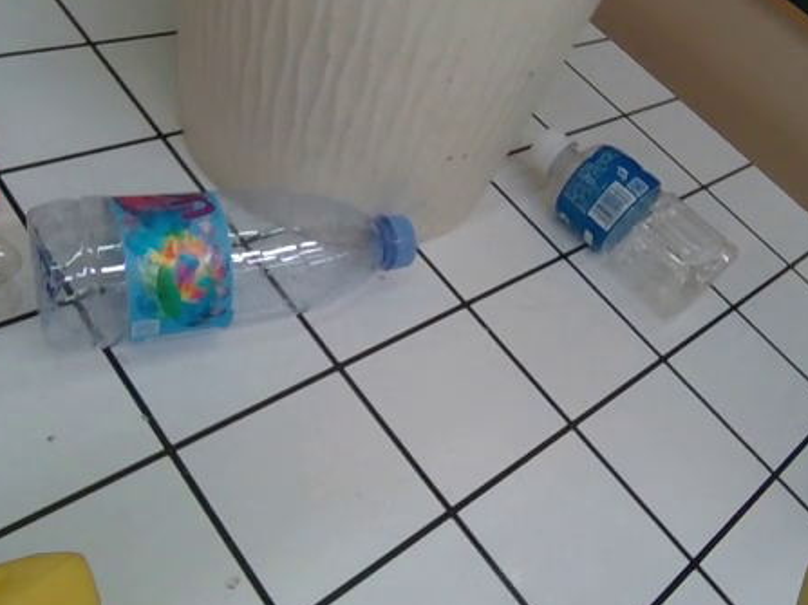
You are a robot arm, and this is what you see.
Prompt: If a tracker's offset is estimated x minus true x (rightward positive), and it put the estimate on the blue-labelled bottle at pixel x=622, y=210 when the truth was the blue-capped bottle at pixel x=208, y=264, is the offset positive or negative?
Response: positive

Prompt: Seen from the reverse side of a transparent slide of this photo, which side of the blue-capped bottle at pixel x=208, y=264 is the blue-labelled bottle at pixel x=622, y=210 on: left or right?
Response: left

